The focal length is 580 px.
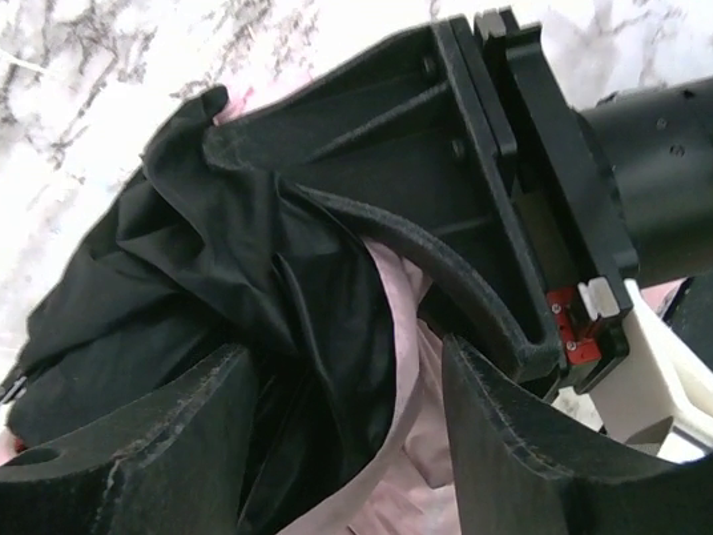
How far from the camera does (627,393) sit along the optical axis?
0.131 meters

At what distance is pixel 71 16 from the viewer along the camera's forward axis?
22.5cm

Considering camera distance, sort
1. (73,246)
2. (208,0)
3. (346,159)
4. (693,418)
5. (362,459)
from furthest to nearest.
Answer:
(208,0)
(73,246)
(346,159)
(362,459)
(693,418)

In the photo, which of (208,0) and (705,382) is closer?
(705,382)

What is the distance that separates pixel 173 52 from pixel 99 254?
4.83 inches

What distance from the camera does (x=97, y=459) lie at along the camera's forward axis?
0.072m

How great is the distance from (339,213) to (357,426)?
5.3cm

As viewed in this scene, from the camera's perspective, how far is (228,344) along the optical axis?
0.447 feet

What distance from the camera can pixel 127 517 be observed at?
0.066 metres

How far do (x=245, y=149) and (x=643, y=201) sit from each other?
0.358 feet

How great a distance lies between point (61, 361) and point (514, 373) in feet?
0.350

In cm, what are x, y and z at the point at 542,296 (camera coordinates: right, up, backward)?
(4.1, -0.6, -12.4)

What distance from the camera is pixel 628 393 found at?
5.17 inches

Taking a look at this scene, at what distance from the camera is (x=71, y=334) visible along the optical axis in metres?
0.139

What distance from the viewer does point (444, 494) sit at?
0.568 feet

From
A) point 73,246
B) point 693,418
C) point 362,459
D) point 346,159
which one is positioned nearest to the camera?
point 693,418

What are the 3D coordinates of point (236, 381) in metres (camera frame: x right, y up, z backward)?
(-0.024, -0.023, -0.118)

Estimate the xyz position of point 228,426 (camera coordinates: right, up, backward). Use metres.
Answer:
(-0.024, -0.030, -0.110)

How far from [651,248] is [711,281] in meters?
0.210

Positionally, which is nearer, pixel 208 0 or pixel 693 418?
pixel 693 418

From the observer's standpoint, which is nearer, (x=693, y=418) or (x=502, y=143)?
(x=693, y=418)

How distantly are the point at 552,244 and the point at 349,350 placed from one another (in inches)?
2.21

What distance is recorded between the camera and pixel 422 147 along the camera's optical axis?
15.6cm
